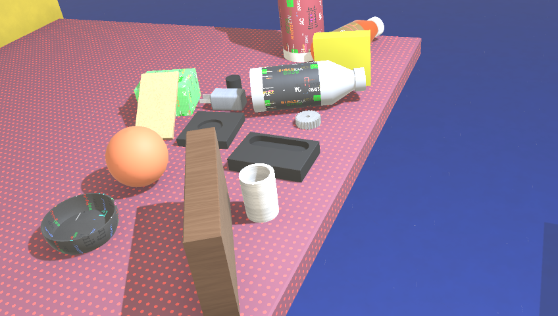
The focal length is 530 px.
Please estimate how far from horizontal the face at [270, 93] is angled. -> 75 degrees.
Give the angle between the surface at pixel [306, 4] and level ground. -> 90 degrees.
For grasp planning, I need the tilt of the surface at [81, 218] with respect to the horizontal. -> 0 degrees.
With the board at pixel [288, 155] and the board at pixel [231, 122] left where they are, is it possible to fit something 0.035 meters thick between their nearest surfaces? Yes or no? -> No.
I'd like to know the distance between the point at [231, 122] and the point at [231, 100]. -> 0.048 meters.
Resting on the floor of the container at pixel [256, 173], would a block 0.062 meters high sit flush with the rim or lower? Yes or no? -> No.
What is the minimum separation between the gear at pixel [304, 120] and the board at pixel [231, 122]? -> 0.069 meters.
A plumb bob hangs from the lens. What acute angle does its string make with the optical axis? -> 56 degrees.
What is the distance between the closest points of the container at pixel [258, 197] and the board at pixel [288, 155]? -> 0.039 meters.
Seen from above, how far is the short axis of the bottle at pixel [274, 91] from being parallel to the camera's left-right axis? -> 86 degrees.
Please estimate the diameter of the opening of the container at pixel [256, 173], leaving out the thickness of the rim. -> 0.026 meters.
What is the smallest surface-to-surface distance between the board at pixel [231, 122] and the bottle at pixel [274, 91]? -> 0.013 meters.
